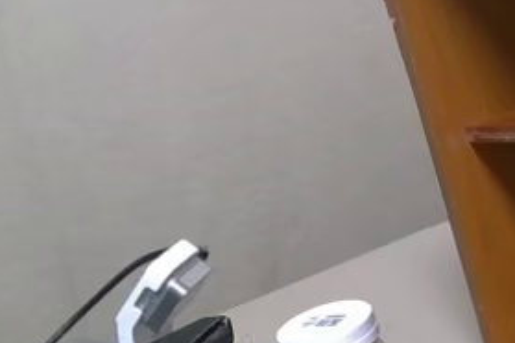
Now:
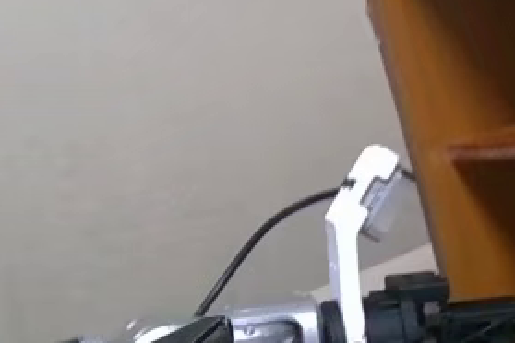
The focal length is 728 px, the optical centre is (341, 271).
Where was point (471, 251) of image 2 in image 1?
[492, 233]
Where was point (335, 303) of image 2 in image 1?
moved
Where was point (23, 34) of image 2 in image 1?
[62, 11]
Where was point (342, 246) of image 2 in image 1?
moved
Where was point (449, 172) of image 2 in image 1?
[468, 154]
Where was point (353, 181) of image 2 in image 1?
moved
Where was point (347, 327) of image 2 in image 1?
moved
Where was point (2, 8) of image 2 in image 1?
out of view
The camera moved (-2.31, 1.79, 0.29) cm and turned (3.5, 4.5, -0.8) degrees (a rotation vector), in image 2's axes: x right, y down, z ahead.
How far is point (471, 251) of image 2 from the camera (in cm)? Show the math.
Match in image 1: (492, 233)
Lens distortion: small
Corrected for the turn = (492, 233) rotated by (-3.5, -4.5, 0.8) degrees = (433, 279)
Shift in x = 433 - 471 = -38 px
Pixels from centre = 433 - 341 = 92 px
Depth = (focal length * move right - pixels from centre * move ahead) / shift = (728 * (-2.31) - 92 * 0.29) / (-38) = (-1681.68 - 26.68) / (-38) = -1708.36 / (-38) = 45.0 cm
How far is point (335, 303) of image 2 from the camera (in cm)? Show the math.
Match in image 1: it moved, so can't triangulate
Depth by eye ≈ 38.2 cm
